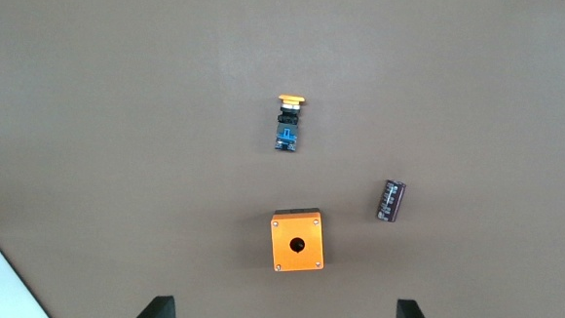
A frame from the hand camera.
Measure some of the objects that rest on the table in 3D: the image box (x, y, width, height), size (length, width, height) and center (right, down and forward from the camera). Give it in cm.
1. orange square box: [271, 208, 52, 63], [8.4, 7.2, 6.2], [2.3, 11.7, 57.4] cm
2. black cylindrical capacitor: [377, 179, 29, 43], [6.2, 2.8, 2.7], [16.7, 6.3, 57.5] cm

